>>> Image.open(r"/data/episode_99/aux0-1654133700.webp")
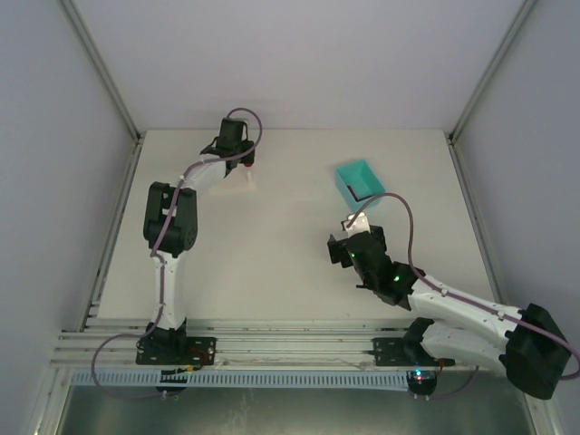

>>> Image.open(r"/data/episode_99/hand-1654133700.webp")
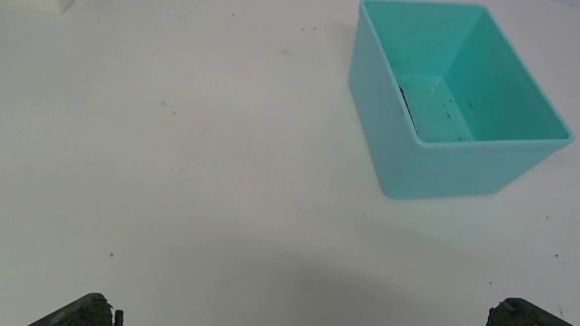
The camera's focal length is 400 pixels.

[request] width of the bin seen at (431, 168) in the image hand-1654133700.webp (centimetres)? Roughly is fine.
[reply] 13 cm
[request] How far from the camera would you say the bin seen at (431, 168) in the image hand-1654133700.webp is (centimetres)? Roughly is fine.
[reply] 25 cm
